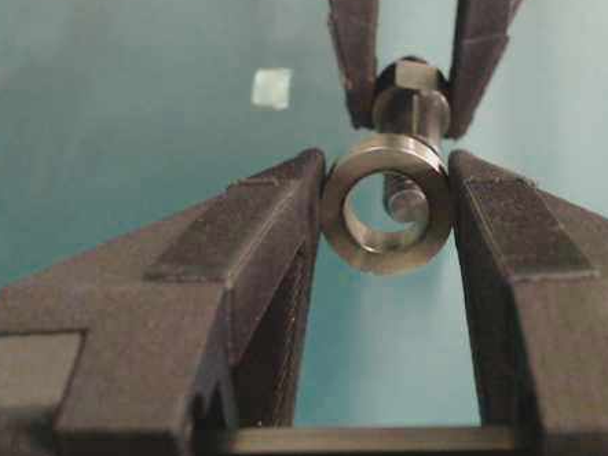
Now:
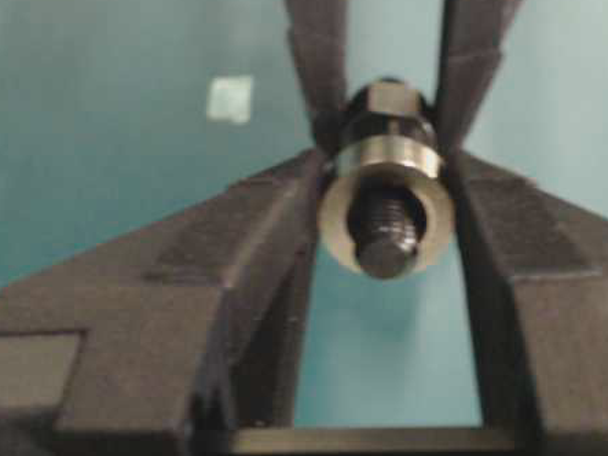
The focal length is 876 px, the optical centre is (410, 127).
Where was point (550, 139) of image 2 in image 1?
[554, 121]
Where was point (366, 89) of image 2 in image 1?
[393, 67]
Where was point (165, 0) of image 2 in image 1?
out of view
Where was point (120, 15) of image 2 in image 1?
[180, 6]
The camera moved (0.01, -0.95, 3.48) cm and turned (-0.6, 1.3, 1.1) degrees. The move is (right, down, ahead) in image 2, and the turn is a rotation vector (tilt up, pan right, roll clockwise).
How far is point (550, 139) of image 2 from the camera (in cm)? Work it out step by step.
Match in image 1: (554, 121)
Lens distortion: small
Without the rotation = (554, 121) rotated by (0.6, -1.3, -1.1) degrees = (533, 109)
Parallax in y = 109 − 139 = -30 px
Pixels from centre = 109 − 127 = -18 px
Depth = (focal length × move down − pixels from centre × move ahead) / parallax = (876 × (-0.95) − (-18) × 3.48) / (-30) = (-832.2 − (-62.64)) / (-30) = -769.56 / (-30) = 25.7 cm
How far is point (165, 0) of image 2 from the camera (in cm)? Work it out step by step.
Match in image 1: out of view, so can't triangulate
Estimated depth ≈ 24.8 cm
